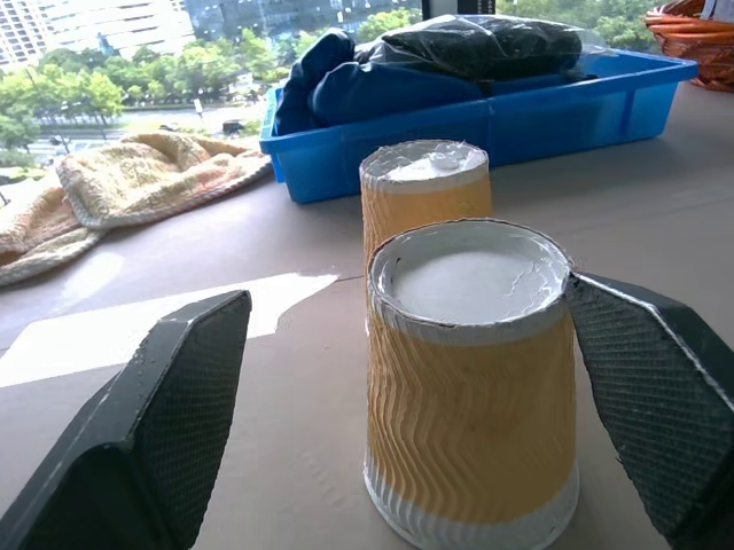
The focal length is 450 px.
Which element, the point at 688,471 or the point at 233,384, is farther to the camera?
the point at 233,384

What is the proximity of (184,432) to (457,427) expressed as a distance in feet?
0.229

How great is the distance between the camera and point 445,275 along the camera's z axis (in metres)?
0.121

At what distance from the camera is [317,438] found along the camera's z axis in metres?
0.176

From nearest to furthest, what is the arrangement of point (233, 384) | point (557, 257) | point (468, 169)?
point (233, 384)
point (557, 257)
point (468, 169)

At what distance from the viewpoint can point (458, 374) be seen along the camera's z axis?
10.7 cm

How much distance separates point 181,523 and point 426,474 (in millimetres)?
76

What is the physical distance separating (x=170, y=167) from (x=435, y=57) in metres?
0.314

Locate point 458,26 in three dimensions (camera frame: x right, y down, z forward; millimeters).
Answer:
(79, -223, 399)

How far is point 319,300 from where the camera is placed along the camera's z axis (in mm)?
260

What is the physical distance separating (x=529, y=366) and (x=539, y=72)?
14.80 inches

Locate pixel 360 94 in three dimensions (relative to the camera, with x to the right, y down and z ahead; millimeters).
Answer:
(-7, -148, 365)

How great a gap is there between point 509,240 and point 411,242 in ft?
0.089

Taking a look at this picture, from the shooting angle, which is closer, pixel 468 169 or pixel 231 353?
pixel 231 353

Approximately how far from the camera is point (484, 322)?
0.339 ft

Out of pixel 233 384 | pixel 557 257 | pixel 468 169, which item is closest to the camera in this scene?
pixel 233 384

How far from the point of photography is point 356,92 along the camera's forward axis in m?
0.364

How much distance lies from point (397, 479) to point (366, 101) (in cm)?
30.9

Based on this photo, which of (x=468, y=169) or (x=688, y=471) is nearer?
(x=688, y=471)

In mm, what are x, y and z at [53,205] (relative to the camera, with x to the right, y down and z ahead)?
(-315, -72, 445)

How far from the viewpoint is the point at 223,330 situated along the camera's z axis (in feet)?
0.278

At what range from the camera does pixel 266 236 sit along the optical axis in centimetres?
34.9

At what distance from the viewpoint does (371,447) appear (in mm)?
149
